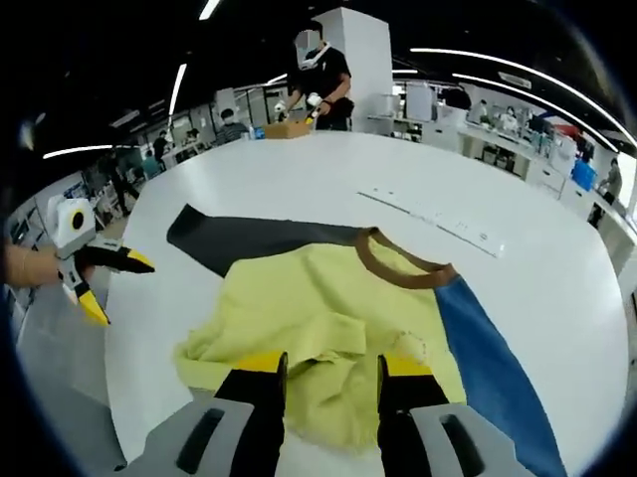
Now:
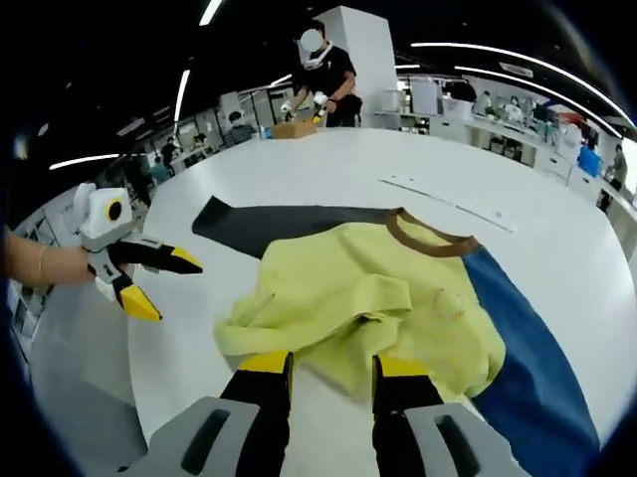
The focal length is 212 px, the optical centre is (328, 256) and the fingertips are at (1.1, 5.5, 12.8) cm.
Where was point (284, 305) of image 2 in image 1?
[237, 336]
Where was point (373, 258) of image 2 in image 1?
[337, 288]
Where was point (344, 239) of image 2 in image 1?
[309, 263]
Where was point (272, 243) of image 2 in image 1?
[235, 263]
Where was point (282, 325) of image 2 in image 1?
[232, 359]
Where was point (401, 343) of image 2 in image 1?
[352, 389]
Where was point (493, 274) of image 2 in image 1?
[469, 311]
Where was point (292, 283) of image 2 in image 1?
[250, 311]
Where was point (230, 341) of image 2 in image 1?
[183, 372]
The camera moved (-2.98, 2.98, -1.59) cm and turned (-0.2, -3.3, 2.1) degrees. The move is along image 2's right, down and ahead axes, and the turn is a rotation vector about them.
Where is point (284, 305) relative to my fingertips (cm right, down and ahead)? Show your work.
Same point in image 1: (237, 336)
Lens distortion: too large to triangulate
Estimated depth: about 16.8 cm
Right of the camera: about -3.7 cm
Down from the camera: about 4.0 cm
From the fingertips = (right, down, depth) - fingertips = (-3.7, 4.0, 16.8) - (1.1, 5.5, 12.8) = (-4.8, -1.5, 4.0) cm
Between the fingers? no
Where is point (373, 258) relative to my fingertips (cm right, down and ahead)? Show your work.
Same point in image 1: (337, 288)
Lens distortion: small
With the camera's turn undone = (337, 288) rotated by (0.2, 3.3, -2.1) degrees = (350, 287)
Disparity in y = 287 - 258 = 29 px
Pixels from centre = 287 - 256 = 31 px
Depth = (focal length * move down - pixels from centre * move ahead) / disparity = (212 * 2.98 - 31 * (-1.59)) / 29 = (631.76 - (-49.29)) / 29 = 681.05 / 29 = 23.5 cm
Right of the camera = (x - centre x) * depth / focal length = (373 - 328) * 23.5 / 212 = 5.0 cm
Down from the camera = (y - centre y) * depth / focal length = (258 - 256) * 23.5 / 212 = 0.2 cm
From the fingertips = (right, down, depth) - fingertips = (5.0, 0.2, 23.5) - (1.1, 5.5, 12.8) = (3.9, -5.3, 10.7) cm
Between the fingers? no
